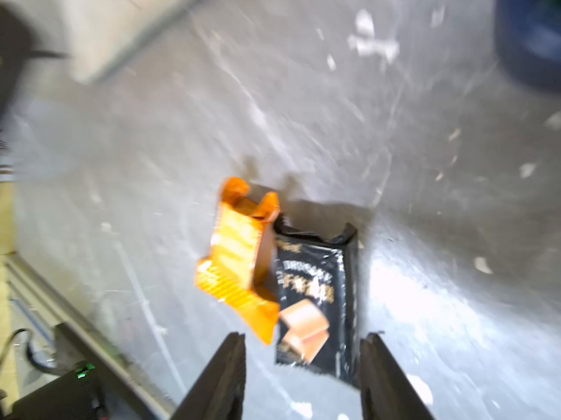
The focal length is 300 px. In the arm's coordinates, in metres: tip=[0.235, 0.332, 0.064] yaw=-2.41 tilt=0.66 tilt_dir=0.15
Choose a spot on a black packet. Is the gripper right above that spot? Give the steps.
Black packet: at (315, 280)
Going straight down, the gripper lands at: (355, 283)
Error right in the image ≈ -0.018 m
Error up in the image ≈ -0.001 m
Image right, in the arm's axes = (cos(yaw), sin(yaw)) = (cos(-2.41), sin(-2.41)) = (-0.744, -0.668)
Image up, in the arm's axes = (-sin(yaw), cos(yaw)) = (0.668, -0.744)
Move = error right × image right + error up × image up = -0.018 × (-0.744, -0.668) + (-0.001) × (0.668, -0.744) = (0.013, 0.013) m
Target = tip + move = (0.235, 0.332) + (0.013, 0.013) = (0.248, 0.345) m
Length of the move = √(0.013² + 0.013²) = 0.018 m
Lined up (within 0.02 m)? 0.018 < 0.02, so yes
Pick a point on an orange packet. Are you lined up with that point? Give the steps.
Orange packet: at (237, 262)
Going straight down, the gripper lands at: (355, 283)
Error right in the image ≈ -0.066 m
Error up in the image ≈ -0.002 m
Image right, in the arm's axes = (cos(yaw), sin(yaw)) = (cos(-2.41), sin(-2.41)) = (-0.744, -0.668)
Image up, in the arm's axes = (-sin(yaw), cos(yaw)) = (0.668, -0.744)
Move = error right × image right + error up × image up = -0.066 × (-0.744, -0.668) + (-0.002) × (0.668, -0.744) = (0.048, 0.046) m
Target = tip + move = (0.235, 0.332) + (0.048, 0.046) = (0.283, 0.378) m
Length of the move = √(0.048² + 0.046²) = 0.066 m
Lined up (within 0.02 m)? 0.066 ≥ 0.02, so no
